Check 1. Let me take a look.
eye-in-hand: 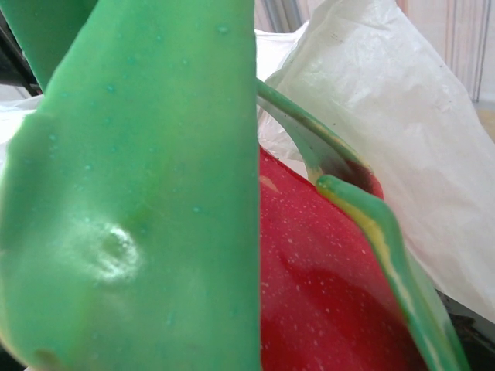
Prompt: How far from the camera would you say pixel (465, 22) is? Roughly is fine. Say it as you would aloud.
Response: Forty-five centimetres.

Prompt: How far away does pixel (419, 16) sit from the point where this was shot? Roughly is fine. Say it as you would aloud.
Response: Fifty centimetres.

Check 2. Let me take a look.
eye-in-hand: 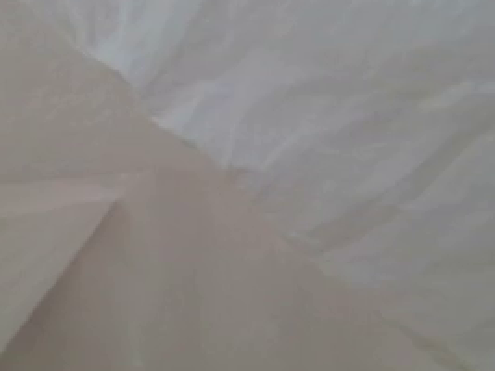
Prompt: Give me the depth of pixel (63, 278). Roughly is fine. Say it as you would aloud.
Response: Twenty-nine centimetres.

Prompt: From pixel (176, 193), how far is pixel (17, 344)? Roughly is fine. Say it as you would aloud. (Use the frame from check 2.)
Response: Nine centimetres.

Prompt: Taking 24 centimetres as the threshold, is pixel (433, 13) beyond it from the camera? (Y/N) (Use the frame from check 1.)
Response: Y.

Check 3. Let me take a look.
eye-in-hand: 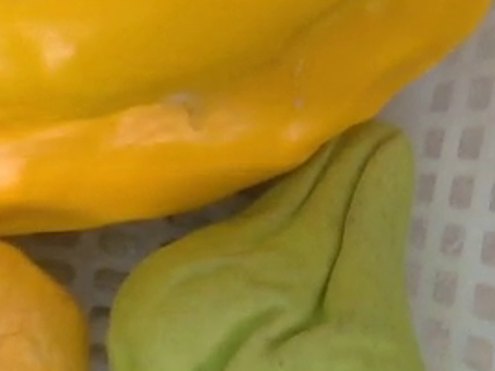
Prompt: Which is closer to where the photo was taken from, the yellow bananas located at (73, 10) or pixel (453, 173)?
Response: The yellow bananas located at (73, 10).

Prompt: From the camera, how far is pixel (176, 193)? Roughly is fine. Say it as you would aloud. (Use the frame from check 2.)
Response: Thirty-one centimetres.

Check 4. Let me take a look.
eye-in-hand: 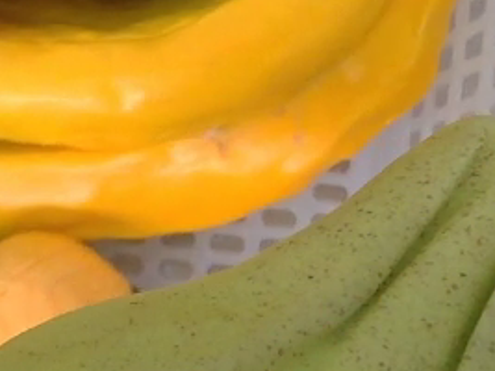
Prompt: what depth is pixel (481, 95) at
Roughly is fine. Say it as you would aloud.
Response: Seventeen centimetres.

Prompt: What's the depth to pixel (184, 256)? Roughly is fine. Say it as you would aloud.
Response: Twenty-three centimetres.

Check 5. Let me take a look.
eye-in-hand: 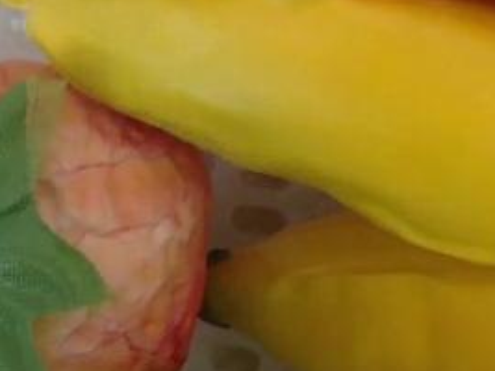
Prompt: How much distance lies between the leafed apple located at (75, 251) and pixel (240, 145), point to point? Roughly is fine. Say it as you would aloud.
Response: Two centimetres.

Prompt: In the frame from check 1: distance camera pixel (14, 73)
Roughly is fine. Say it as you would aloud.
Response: Twenty centimetres.

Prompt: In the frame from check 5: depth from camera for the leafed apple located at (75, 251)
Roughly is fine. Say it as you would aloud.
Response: Eight centimetres.

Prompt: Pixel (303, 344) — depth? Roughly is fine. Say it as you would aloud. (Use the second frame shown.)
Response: Twenty-six centimetres.

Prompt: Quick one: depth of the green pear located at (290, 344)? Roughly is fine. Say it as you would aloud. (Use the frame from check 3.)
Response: Thirteen centimetres.

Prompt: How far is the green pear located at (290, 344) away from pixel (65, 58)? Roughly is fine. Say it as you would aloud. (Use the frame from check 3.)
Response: Six centimetres.

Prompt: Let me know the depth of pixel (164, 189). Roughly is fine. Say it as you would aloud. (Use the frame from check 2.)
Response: Thirty-one centimetres.

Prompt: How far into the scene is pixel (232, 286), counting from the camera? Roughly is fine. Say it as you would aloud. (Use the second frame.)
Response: Twenty-eight centimetres.

